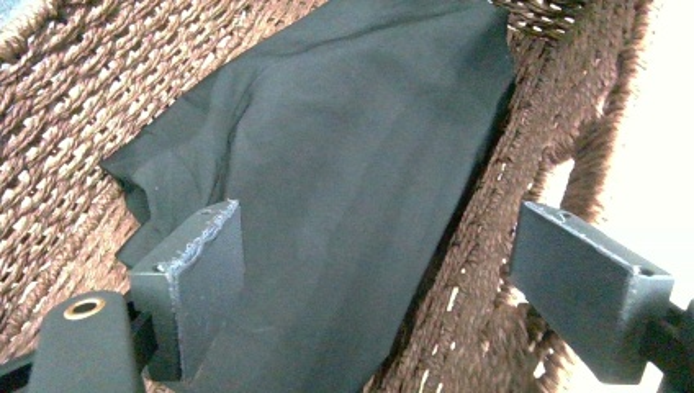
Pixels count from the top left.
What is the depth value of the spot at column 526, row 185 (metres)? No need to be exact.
0.20 m or so.

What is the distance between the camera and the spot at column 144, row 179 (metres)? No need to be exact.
0.22 m or so.

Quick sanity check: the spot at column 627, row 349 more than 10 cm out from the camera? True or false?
false

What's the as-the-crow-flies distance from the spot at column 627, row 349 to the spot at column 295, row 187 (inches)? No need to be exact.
It's about 7 in.

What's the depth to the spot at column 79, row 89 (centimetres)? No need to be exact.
I'd say 20 cm.

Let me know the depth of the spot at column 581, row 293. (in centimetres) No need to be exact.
Approximately 7 cm.

